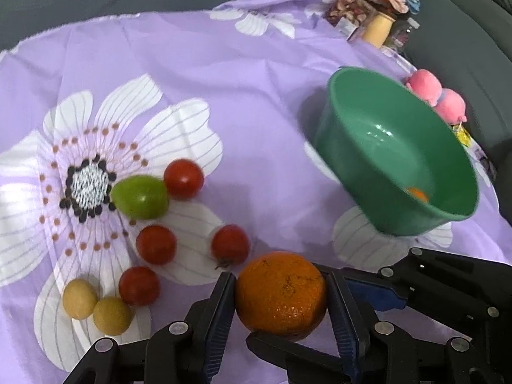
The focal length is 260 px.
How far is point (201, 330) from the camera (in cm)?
7.6
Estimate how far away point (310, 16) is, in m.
0.533
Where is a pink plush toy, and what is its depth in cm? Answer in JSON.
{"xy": [421, 83], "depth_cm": 51.0}
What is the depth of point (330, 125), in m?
0.220
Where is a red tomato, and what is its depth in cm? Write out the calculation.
Position in the image: (182, 177)
Edges: (177, 159), (190, 198)
Apparent size = √((190 − 177)² + (198 − 159)²) = 41 px
Real size ≈ 3.1 cm
Depth = focal length × real size ÷ apparent size = 260 × 3.1 ÷ 41 = 19.7 cm
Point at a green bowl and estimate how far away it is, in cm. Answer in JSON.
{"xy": [378, 137], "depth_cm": 33.1}
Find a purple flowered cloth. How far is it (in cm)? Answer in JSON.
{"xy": [85, 106], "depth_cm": 18.0}
